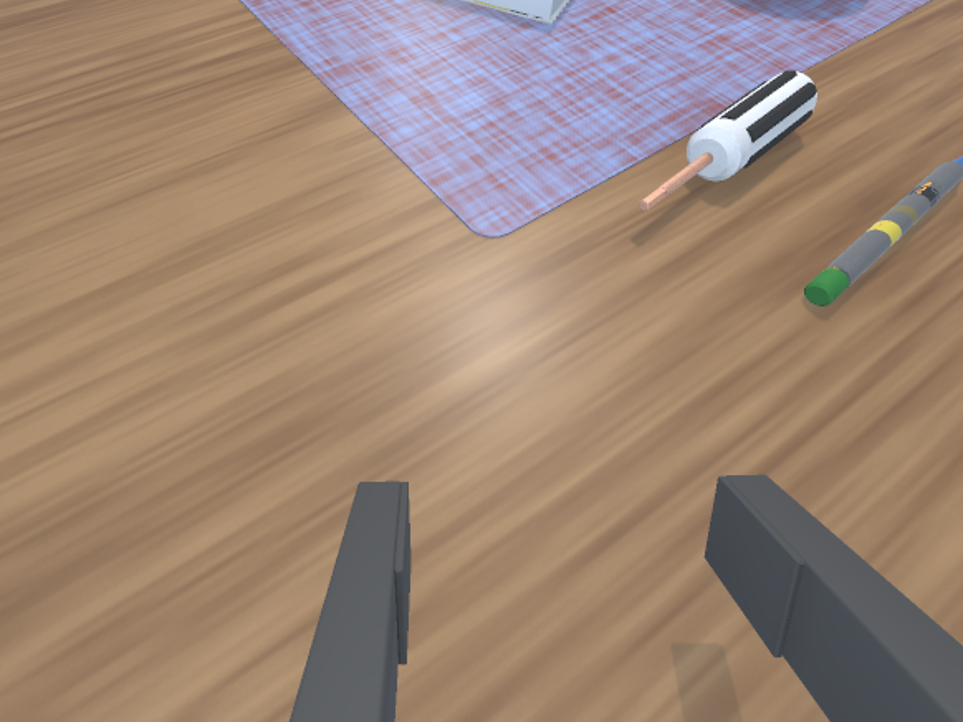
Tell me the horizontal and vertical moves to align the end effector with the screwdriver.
The lateral and vertical move bringing the gripper in line with the screwdriver is 83 mm right and 79 mm up.
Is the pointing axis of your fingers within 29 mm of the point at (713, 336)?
No.
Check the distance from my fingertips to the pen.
Distance from the claw tips to the pen is estimated at 157 mm.
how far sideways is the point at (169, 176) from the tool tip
Centering the tool tip on the point at (169, 176) calls for a sideways translation of 124 mm left.
